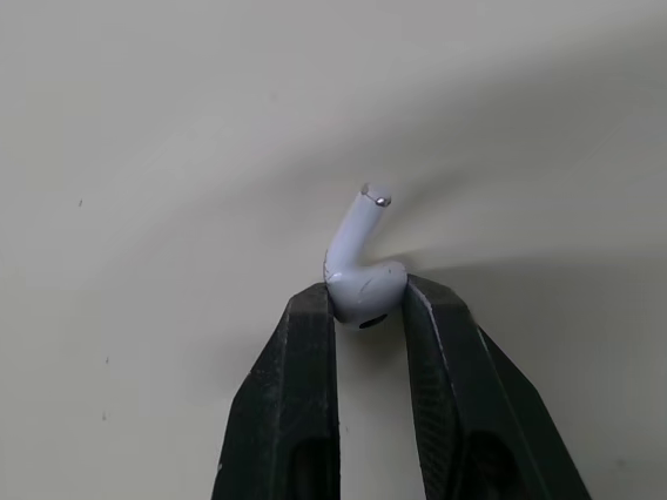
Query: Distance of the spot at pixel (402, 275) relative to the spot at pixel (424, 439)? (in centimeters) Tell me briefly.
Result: Roughly 3.1 centimeters.
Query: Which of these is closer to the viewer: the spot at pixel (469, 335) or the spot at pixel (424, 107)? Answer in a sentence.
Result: I'd say the spot at pixel (469, 335).
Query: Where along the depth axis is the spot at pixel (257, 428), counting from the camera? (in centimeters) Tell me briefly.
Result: Approximately 6.2 centimeters.
